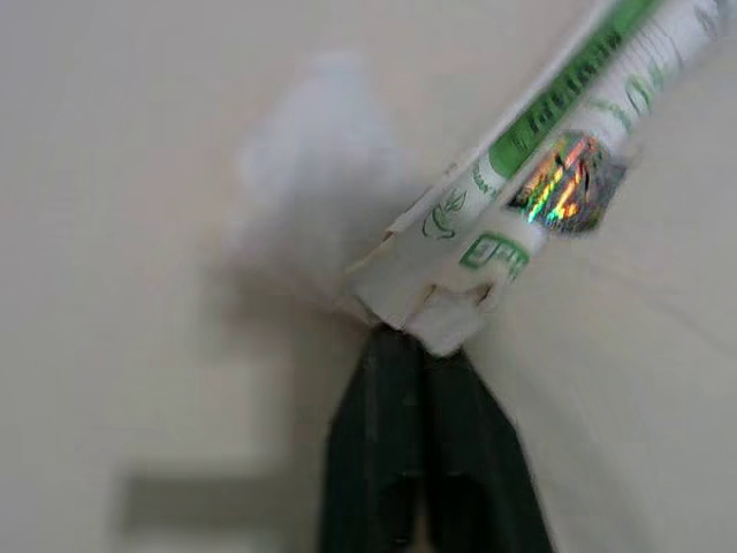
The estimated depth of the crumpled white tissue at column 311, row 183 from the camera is 10.2 centimeters.
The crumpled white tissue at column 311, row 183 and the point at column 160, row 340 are 4.6 centimeters apart.
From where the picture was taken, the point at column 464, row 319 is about 8.4 centimeters away.
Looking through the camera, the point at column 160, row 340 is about 9.8 centimeters away.
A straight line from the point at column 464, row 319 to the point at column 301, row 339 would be 3.4 centimeters long.
